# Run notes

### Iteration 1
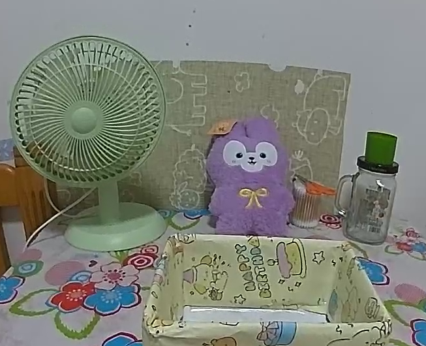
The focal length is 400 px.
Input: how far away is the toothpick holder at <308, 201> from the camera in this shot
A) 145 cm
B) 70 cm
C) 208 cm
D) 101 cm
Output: B
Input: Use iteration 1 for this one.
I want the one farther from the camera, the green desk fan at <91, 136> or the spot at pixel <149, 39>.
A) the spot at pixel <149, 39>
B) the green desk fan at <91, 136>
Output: A
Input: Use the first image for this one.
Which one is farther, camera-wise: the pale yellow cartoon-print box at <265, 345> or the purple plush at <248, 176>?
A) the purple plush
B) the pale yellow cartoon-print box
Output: A

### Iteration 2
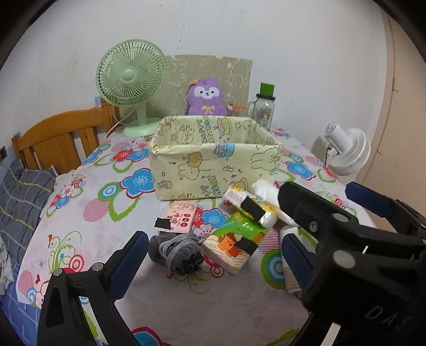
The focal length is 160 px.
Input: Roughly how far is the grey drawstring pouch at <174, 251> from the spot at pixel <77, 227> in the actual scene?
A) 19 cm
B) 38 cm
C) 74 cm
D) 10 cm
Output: A
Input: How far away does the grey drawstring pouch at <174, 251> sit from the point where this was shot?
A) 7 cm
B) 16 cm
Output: B
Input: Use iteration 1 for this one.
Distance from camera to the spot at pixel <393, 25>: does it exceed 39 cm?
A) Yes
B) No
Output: A
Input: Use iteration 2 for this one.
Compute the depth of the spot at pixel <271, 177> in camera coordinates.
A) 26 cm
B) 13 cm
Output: A
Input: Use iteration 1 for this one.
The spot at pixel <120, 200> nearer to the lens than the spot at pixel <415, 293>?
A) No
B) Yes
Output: A
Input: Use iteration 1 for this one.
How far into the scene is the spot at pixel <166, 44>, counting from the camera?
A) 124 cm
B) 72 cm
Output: B
